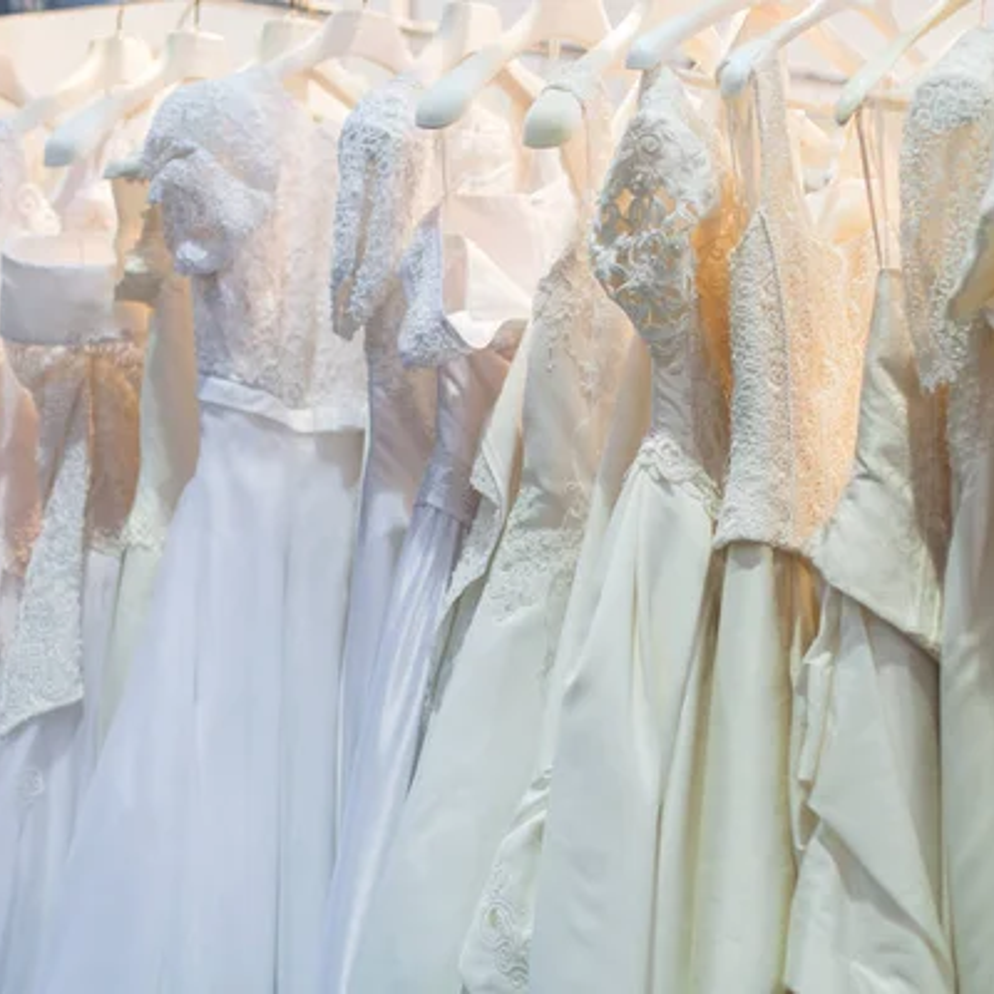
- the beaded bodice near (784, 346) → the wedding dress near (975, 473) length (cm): 24
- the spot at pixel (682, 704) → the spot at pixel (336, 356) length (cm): 67
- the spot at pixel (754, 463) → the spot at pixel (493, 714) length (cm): 38
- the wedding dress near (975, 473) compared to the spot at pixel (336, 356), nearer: wedding dress near (975, 473)
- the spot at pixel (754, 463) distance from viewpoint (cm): 274
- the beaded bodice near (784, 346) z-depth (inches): 108
